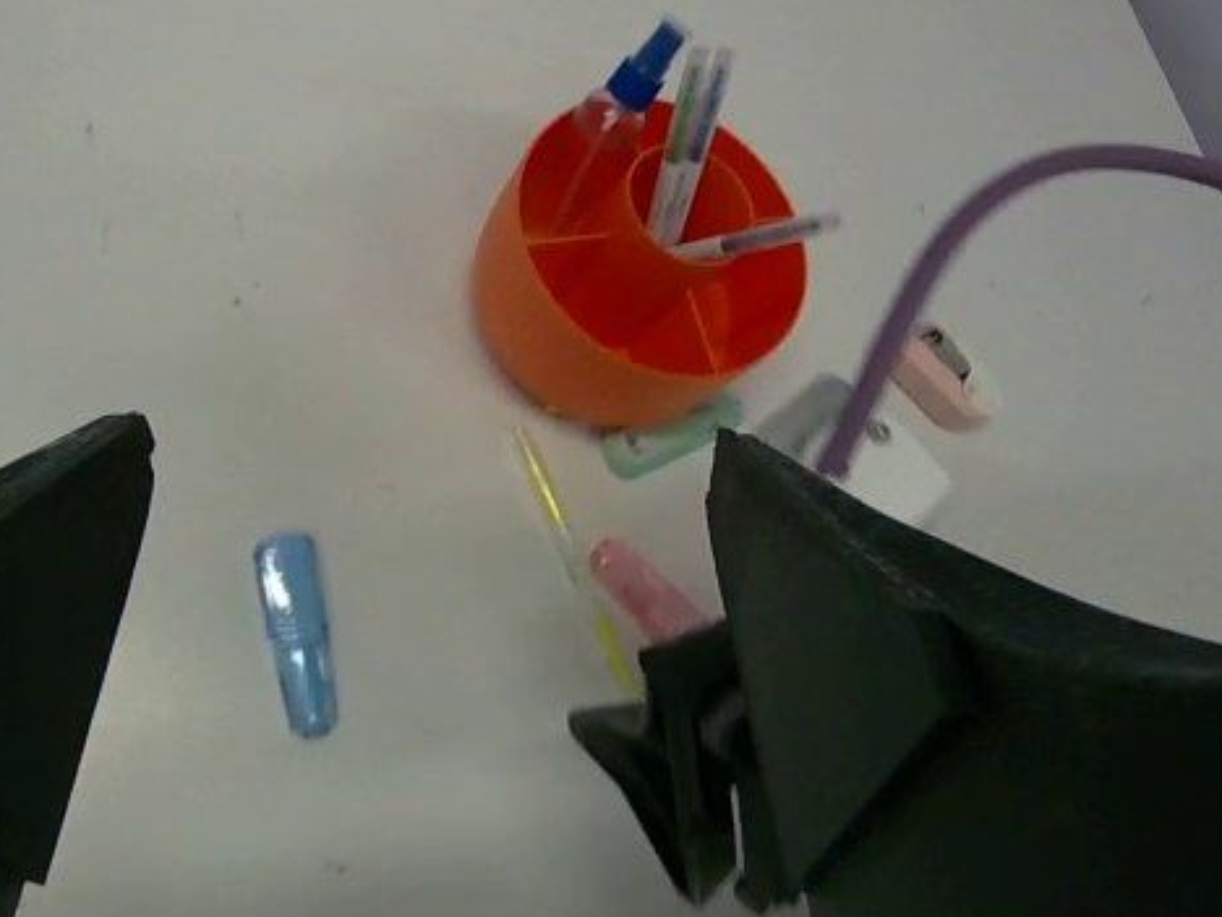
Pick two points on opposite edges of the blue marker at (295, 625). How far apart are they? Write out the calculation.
True size: about 8.5 cm
Endpoints: (282, 533), (311, 737)
Apparent size = sqrt((311 - 282)^2 + (737 - 533)^2) = 206 px
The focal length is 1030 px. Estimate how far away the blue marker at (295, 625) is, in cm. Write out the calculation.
Distance = focal length * true size / apparent size = 1030 * 8.5 / 206 = 42.5 cm
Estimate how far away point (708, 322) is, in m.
0.545
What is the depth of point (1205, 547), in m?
0.618
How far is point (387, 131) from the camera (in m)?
0.565
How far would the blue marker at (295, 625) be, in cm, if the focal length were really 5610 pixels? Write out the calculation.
Distance = focal length * true size / apparent size = 5610 * 8.5 / 206 = 231.5 cm
